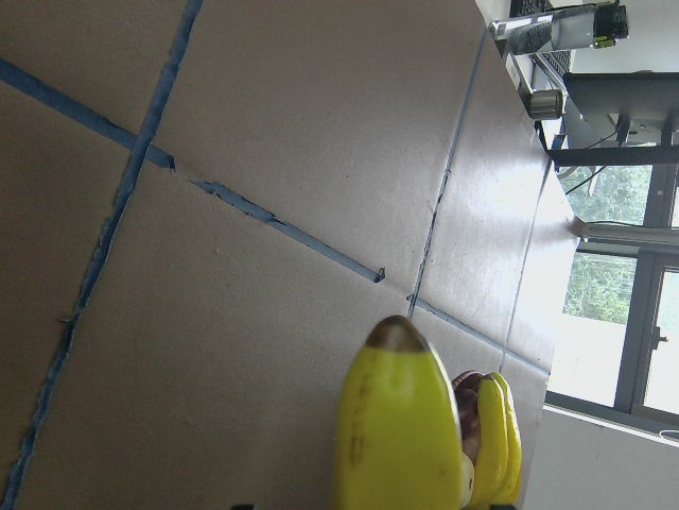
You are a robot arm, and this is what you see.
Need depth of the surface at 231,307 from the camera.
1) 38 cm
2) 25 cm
1
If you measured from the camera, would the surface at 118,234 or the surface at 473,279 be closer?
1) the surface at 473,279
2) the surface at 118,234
2
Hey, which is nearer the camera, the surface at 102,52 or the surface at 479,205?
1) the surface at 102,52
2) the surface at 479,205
1
